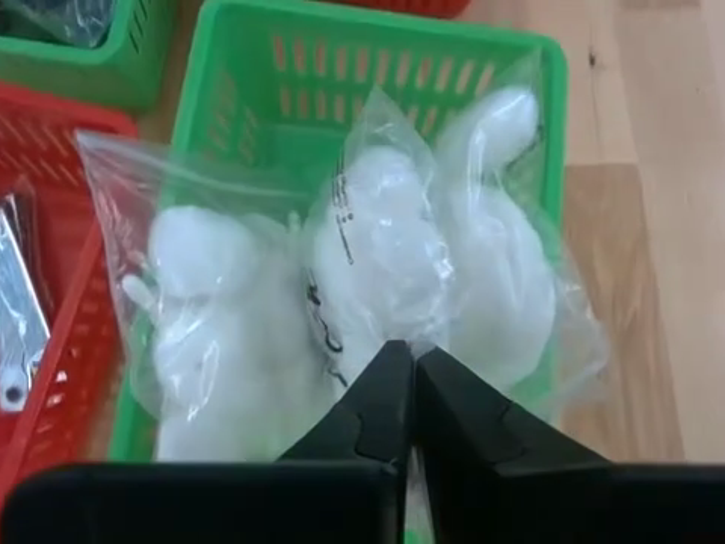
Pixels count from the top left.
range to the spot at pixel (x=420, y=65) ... 16.2 centimetres.
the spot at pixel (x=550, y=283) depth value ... 12.4 centimetres.
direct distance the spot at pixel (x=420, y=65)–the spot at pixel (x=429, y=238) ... 7.3 centimetres.
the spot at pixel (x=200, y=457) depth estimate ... 10.7 centimetres.
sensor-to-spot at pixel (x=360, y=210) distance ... 12.3 centimetres.
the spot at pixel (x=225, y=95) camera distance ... 16.0 centimetres.
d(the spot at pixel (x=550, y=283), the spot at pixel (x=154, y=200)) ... 10.6 centimetres.
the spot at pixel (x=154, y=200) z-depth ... 13.1 centimetres.
